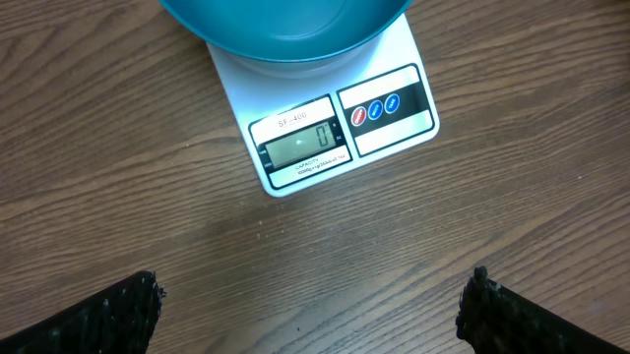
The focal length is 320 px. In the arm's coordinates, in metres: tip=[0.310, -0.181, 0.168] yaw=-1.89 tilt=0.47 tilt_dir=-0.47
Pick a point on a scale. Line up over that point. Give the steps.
Scale: pixel (335, 139)
Spot straight below the gripper: (299, 220)
Offset right in the image ~ 0.027 m
Offset up in the image ~ 0.066 m
Image right, in the arm's axes = (cos(yaw), sin(yaw)) = (cos(-1.89), sin(-1.89)) = (-0.314, -0.949)
Image up, in the arm's axes = (-sin(yaw), cos(yaw)) = (0.949, -0.314)
Move = offset right * image right + offset up * image up = 0.027 * (-0.314, -0.949) + 0.066 * (0.949, -0.314) = (0.054, -0.046) m
Goal = tip + move = (0.310, -0.181) + (0.054, -0.046) = (0.364, -0.227) m
Distance to move = sqrt(0.054**2 + (-0.046)**2) = 0.071 m
Lined up to begin with (within 0.02 m)? 0.071 >= 0.02, so no
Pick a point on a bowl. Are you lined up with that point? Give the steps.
Bowl: pixel (286, 25)
Spot straight below the gripper: (299, 220)
Offset right in the image ~ -0.012 m
Offset up in the image ~ 0.154 m
Image right, in the arm's axes = (cos(yaw), sin(yaw)) = (cos(-1.89), sin(-1.89)) = (-0.314, -0.949)
Image up, in the arm's axes = (-sin(yaw), cos(yaw)) = (0.949, -0.314)
Move = offset right * image right + offset up * image up = -0.012 * (-0.314, -0.949) + 0.154 * (0.949, -0.314) = (0.150, -0.037) m
Goal = tip + move = (0.310, -0.181) + (0.150, -0.037) = (0.460, -0.218) m
Distance to move = sqrt(0.150**2 + (-0.037)**2) = 0.154 m
Lined up (within 0.02 m)? 0.154 >= 0.02, so no
